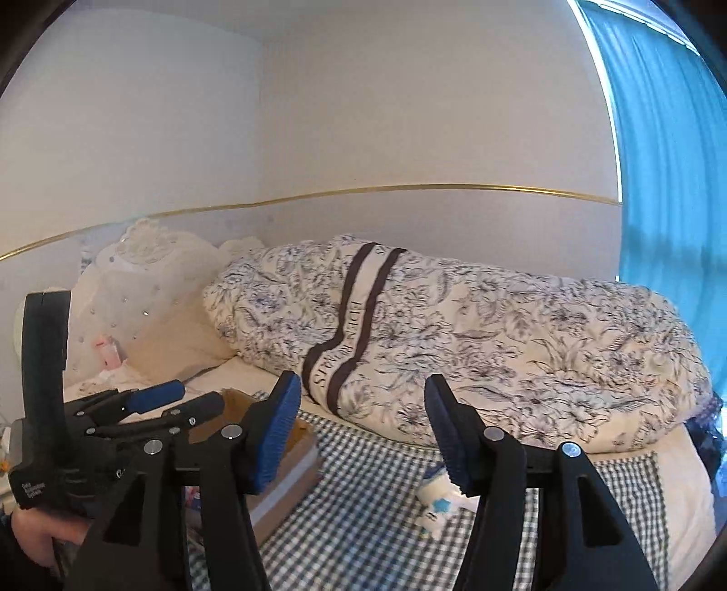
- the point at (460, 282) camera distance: 31.9 inches
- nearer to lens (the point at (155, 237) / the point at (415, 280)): The point at (415, 280)
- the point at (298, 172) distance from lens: 57.3 inches
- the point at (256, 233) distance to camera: 65.4 inches
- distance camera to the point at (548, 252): 38.7 inches
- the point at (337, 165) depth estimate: 52.6 inches
